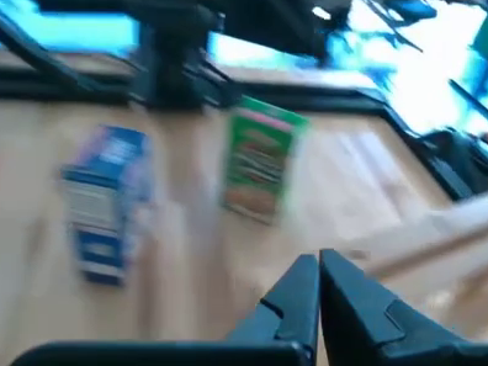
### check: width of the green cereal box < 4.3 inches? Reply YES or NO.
YES

